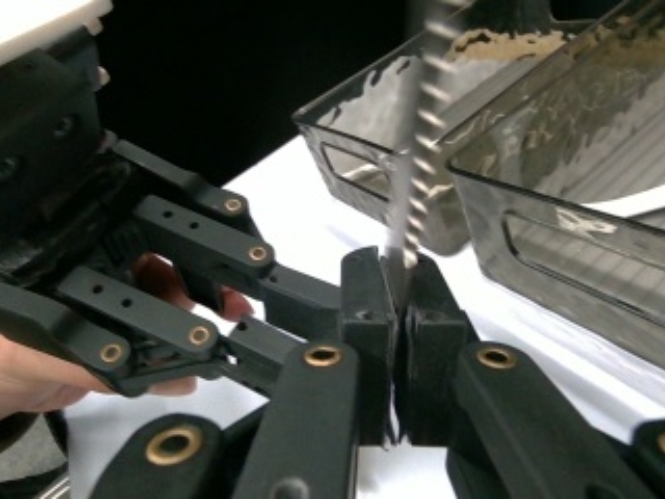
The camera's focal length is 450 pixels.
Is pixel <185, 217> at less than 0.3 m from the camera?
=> Yes.
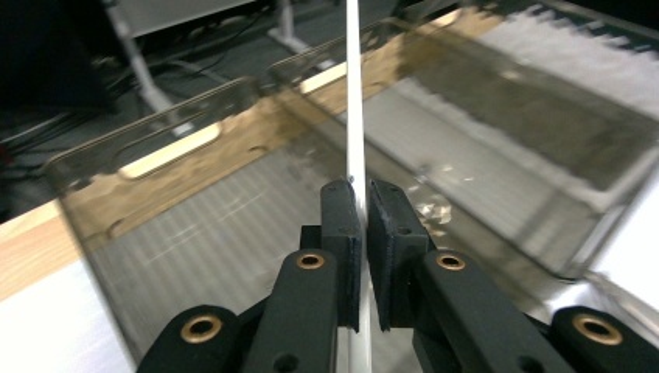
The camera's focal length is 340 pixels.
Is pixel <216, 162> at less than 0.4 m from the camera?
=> Yes.
